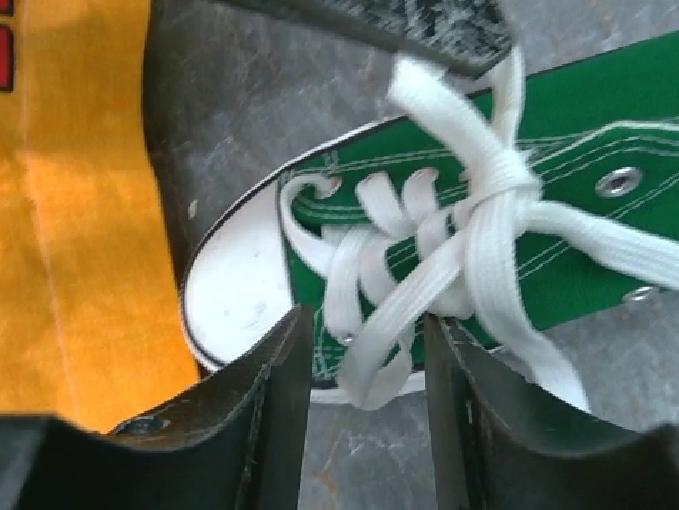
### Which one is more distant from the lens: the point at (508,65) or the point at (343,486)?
The point at (343,486)

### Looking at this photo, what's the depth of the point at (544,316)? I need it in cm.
14.8 centimetres

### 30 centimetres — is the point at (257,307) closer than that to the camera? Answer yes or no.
Yes

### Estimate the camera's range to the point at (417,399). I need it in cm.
20.2 centimetres

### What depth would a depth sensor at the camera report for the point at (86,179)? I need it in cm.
22.6 centimetres

